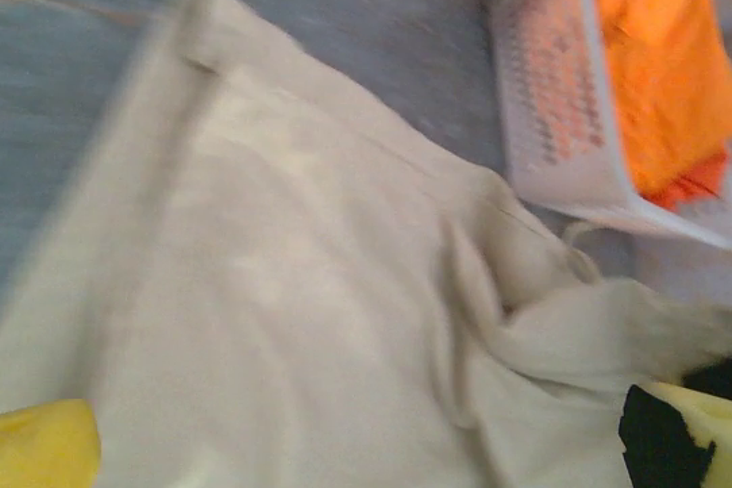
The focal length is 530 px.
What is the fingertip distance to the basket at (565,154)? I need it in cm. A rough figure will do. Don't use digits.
thirty-five centimetres

